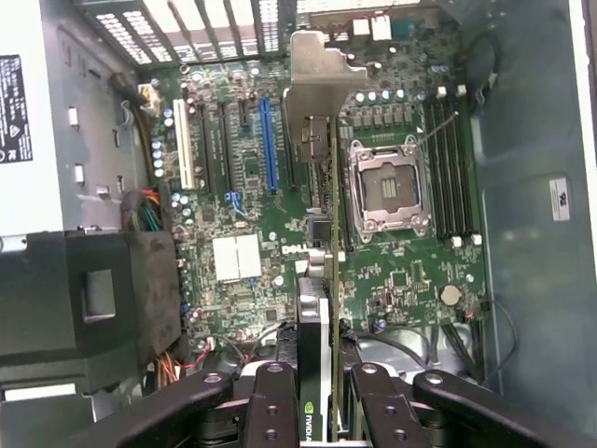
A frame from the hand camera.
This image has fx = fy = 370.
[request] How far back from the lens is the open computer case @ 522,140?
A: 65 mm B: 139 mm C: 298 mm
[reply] C
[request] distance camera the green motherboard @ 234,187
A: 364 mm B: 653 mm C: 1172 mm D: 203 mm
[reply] A
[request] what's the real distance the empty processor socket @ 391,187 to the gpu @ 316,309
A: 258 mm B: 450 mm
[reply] A
